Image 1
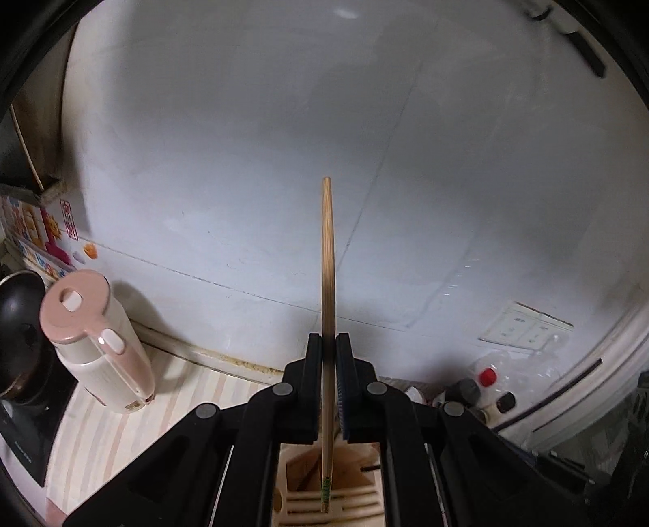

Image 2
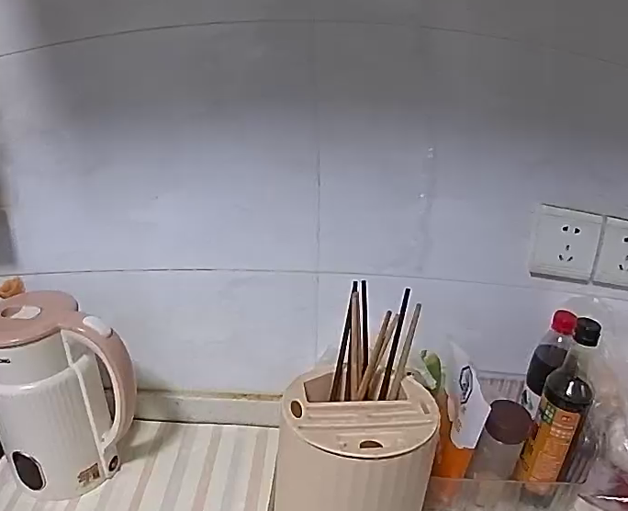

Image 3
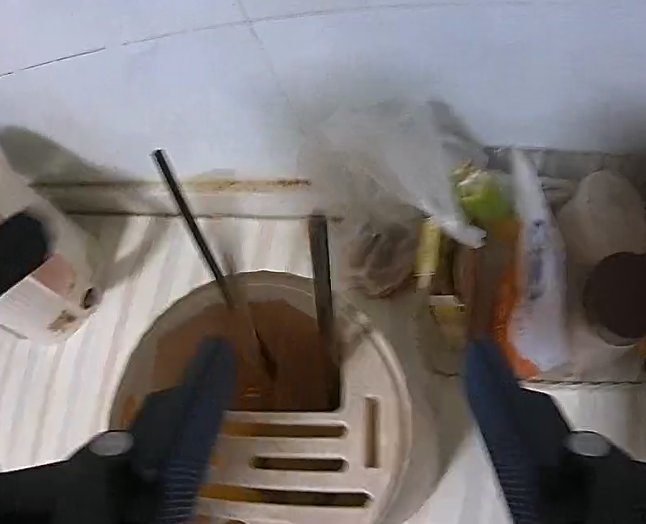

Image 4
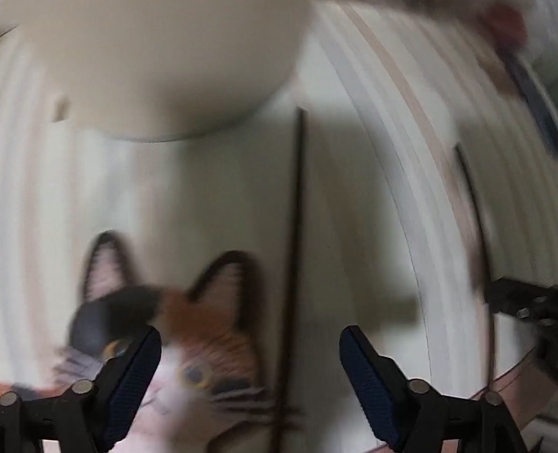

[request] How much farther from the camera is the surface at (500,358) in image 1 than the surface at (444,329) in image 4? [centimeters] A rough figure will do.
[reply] 20 cm.
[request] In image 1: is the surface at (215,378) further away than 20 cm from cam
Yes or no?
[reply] Yes.
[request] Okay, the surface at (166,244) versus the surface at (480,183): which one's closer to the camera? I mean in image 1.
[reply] The surface at (480,183).
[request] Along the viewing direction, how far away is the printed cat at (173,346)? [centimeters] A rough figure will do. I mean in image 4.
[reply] 14 cm.
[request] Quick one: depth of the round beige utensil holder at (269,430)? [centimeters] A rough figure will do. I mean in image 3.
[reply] 22 cm.
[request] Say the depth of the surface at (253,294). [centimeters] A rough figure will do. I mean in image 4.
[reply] 15 cm.
